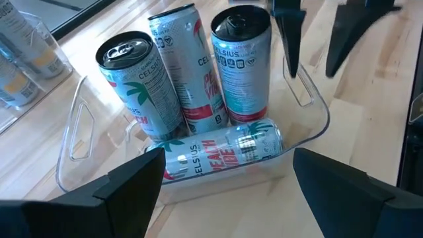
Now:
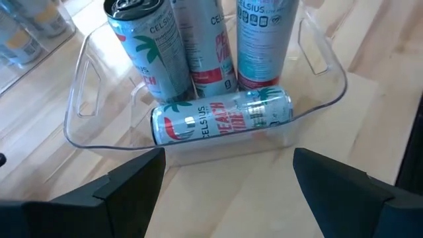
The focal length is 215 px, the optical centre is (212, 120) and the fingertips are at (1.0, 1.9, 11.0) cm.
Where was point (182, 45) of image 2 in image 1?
[171, 84]
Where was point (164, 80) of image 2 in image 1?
[156, 119]
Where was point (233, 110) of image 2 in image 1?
[224, 146]
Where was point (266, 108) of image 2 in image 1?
[257, 143]
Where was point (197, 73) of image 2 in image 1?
[188, 110]
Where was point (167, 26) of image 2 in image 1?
[155, 71]
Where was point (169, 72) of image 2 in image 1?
[160, 111]
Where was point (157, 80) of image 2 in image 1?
[149, 119]
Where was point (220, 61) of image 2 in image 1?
[209, 97]
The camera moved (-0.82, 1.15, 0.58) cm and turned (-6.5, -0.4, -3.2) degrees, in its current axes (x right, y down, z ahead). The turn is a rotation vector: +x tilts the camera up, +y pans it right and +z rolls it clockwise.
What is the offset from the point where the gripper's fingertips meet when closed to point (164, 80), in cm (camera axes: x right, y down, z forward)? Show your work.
In image 1: (156, 119)
Lens distortion: small, but the point shifts too little to triangulate reliably
Depth ≈ 22.0 cm
Right of the camera = (x - centre x) × depth / focal length = (164 - 212) × 22.0 / 215 = -4.9 cm
Down from the camera = (y - centre y) × depth / focal length = (80 - 120) × 22.0 / 215 = -4.1 cm
From the fingertips = (right, down, depth) - fingertips = (-4.9, -4.1, 22.0) - (1.0, 1.9, 11.0) = (-5.9, -6.0, 11.0) cm
Would the fingertips close on that exact spot? no
